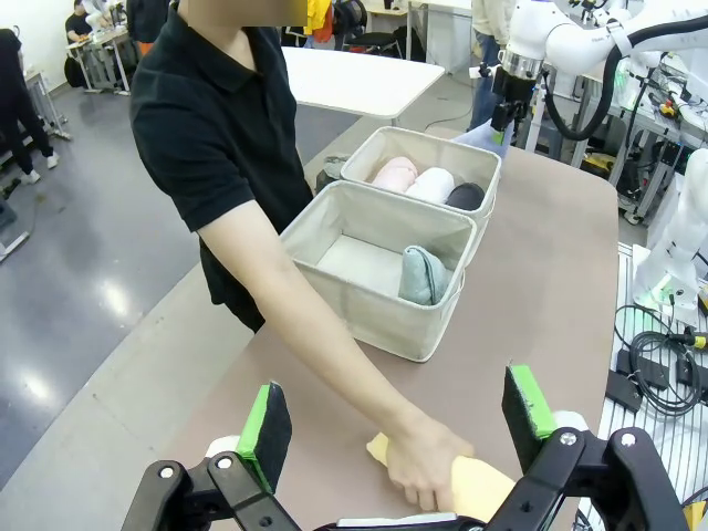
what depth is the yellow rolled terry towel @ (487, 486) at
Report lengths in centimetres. 43.4 cm
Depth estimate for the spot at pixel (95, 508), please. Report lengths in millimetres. 1131 mm
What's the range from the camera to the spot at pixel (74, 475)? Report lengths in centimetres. 121.3 cm
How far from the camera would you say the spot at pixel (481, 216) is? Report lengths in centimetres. 68.4 cm
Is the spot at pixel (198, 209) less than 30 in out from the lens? yes
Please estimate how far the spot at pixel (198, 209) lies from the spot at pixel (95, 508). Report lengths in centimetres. 143.8 cm
